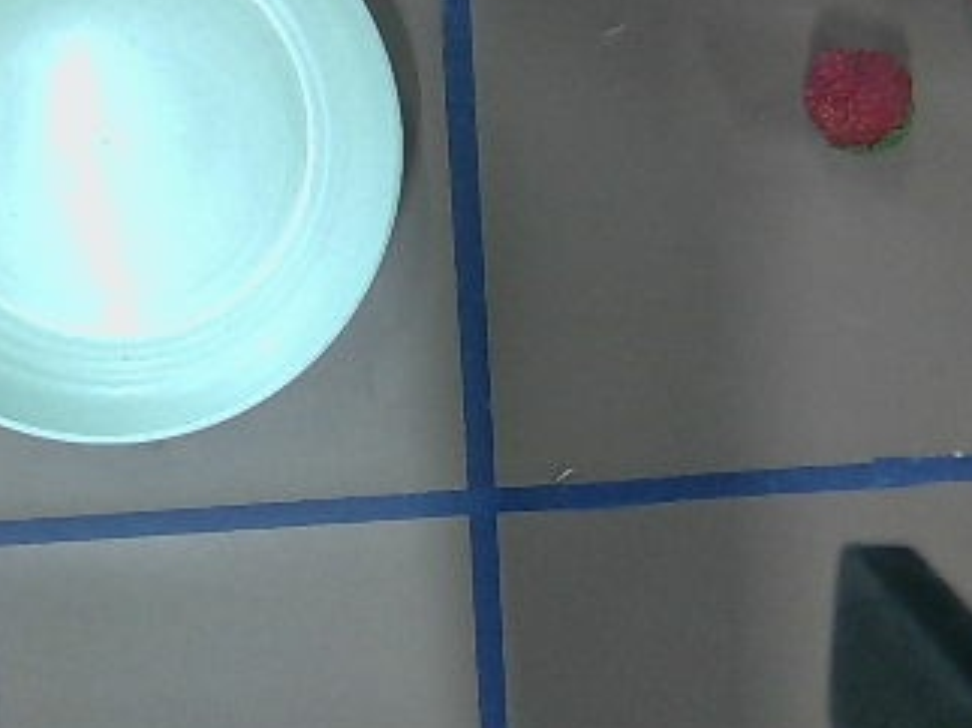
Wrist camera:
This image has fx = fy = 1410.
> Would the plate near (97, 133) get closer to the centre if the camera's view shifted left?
Yes
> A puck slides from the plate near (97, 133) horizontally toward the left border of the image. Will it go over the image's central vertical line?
No
